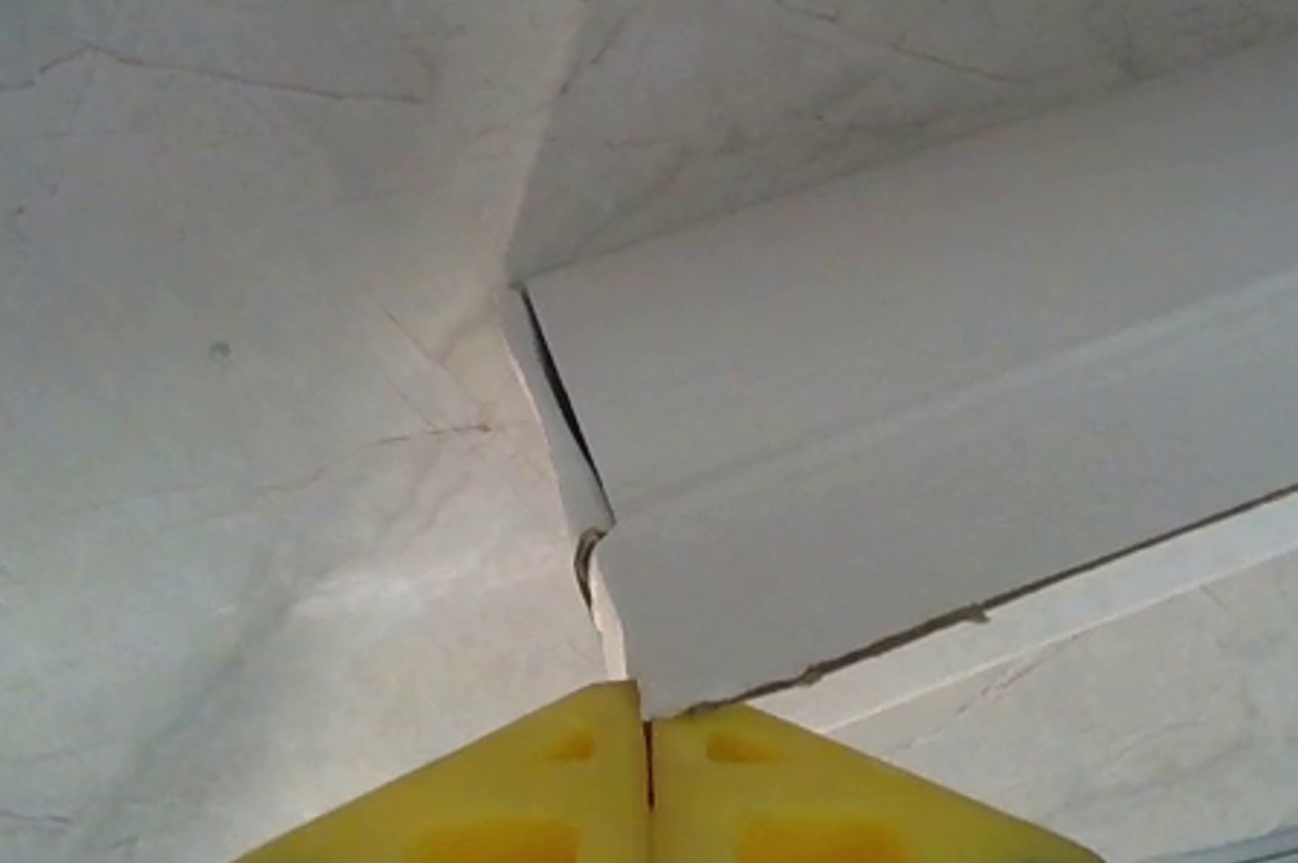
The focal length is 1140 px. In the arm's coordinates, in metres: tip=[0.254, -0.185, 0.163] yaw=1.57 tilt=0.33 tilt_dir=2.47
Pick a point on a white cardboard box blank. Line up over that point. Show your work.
White cardboard box blank: at (1287, 288)
Going straight down, the gripper lands at: (498, 356)
Gap right in the image ≈ 0.075 m
Gap up in the image ≈ 0.031 m
Image right, in the arm's axes = (cos(yaw), sin(yaw)) = (cos(1.57), sin(1.57)) = (0.001, 1.000)
Image up, in the arm's axes = (-sin(yaw), cos(yaw)) = (-1.000, 0.001)
Move = gap right × image right + gap up × image up = 0.075 × (0.001, 1.000) + 0.031 × (-1.000, 0.001) = (-0.031, 0.075) m
New position = tip + move = (0.254, -0.185) + (-0.031, 0.075) = (0.223, -0.110) m
Distance to move = √((-0.031)² + 0.075²) = 0.081 m
Lined up before moving (within 0.02 m)? 0.081 ≥ 0.02, so no
